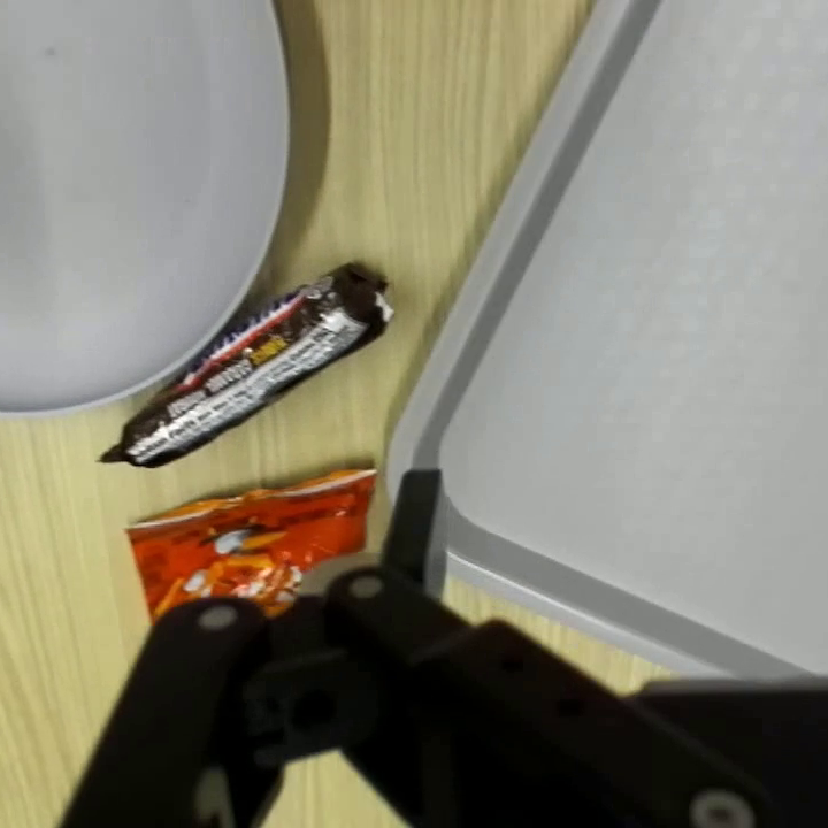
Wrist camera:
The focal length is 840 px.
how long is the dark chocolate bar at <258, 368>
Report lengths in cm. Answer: around 13.9cm
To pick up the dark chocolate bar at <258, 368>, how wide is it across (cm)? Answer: around 3.5cm
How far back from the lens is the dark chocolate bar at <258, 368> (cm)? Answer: around 33.3cm
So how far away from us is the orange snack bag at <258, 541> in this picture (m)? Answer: around 0.354m
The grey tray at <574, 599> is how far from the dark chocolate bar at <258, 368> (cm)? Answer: around 17.2cm
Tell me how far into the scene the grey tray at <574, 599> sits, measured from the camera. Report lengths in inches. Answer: around 15.0in
